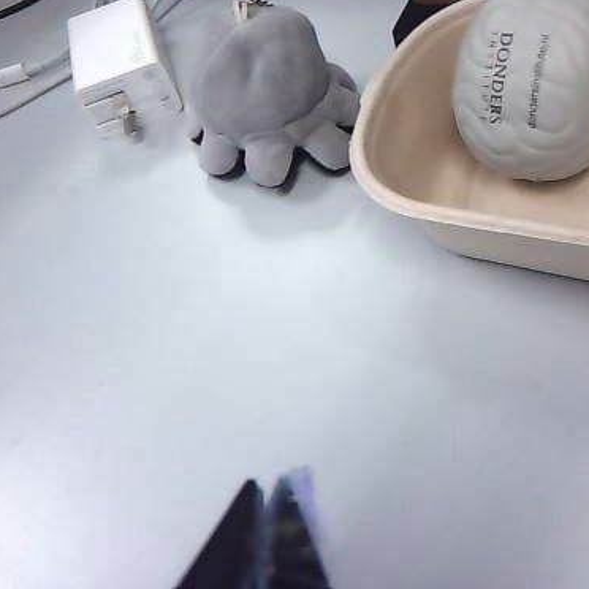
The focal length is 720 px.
Relative to the camera, the charger at 124,81 sits at a depth of 34 centimeters.
The real width of the charger at 124,81 is roughly 4 centimeters.
